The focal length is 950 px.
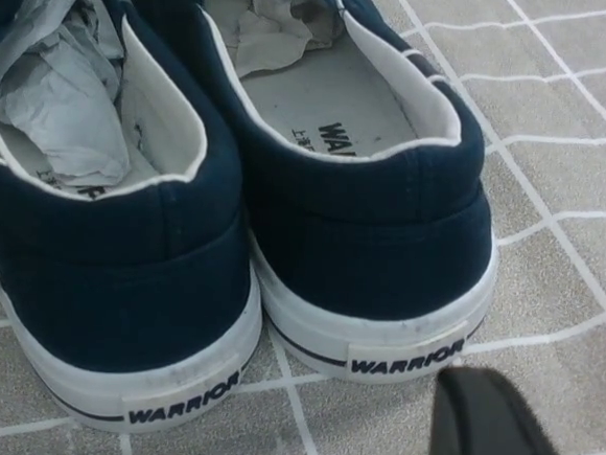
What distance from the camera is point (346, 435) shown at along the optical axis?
25.2 centimetres

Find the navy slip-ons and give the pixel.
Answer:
(182, 128)

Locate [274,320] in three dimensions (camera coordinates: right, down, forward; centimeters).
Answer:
(-0.8, 2.6, 26.7)

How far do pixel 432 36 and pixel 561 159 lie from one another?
0.09m

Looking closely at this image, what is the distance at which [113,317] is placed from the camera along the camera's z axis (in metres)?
0.22

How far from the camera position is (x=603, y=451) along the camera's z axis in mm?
252

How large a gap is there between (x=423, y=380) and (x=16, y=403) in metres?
0.11

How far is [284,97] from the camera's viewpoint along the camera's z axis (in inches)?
11.37

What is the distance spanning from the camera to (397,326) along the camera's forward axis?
24.7 cm

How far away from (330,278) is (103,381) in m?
0.06

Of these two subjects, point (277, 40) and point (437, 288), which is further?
point (277, 40)

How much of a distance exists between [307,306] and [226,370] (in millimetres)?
28

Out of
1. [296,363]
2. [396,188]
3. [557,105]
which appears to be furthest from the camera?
[557,105]

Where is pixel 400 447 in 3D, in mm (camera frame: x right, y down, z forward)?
(25, 56, 249)

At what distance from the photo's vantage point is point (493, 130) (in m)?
0.35

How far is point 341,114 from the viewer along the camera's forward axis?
0.912 feet

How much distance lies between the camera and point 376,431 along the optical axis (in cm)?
25.1

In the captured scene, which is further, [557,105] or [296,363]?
[557,105]
